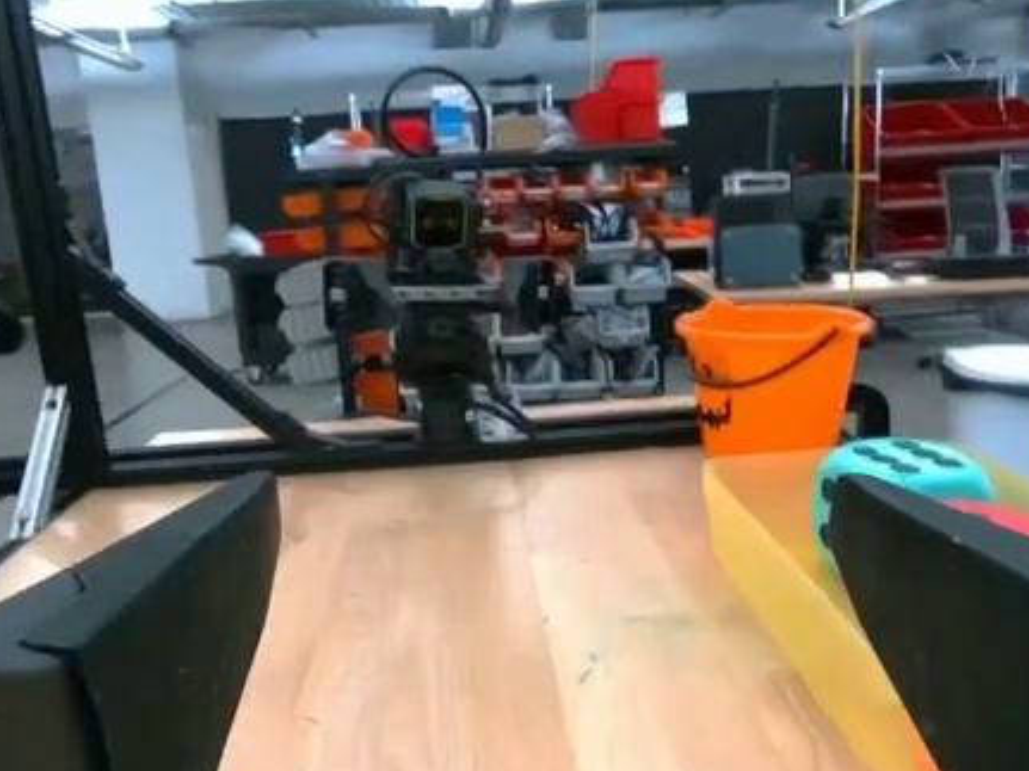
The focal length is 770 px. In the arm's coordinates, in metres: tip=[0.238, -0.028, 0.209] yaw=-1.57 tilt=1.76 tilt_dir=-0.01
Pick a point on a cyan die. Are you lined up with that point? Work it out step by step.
Cyan die: pixel (927, 466)
Where the gripper would land if lowered straight down: below the picture
Gap right in the picture ≈ 0.251 m
Gap up in the picture ≈ 0.344 m
Picture right, in the arm's axes = (cos(yaw), sin(yaw)) = (cos(-1.57), sin(-1.57)) = (0.001, -1.000)
Picture up, in the arm's axes = (-sin(yaw), cos(yaw)) = (1.000, 0.001)
Move = gap right × picture right + gap up × picture up = 0.251 × (0.001, -1.000) + 0.344 × (1.000, 0.001) = (0.344, -0.251) m
Target = tip + move = (0.238, -0.028) + (0.344, -0.251) = (0.582, -0.279) m
Length of the move = √(0.344² + (-0.251)²) = 0.426 m
Lined up (within 0.02 m)? 0.426 ≥ 0.02, so no
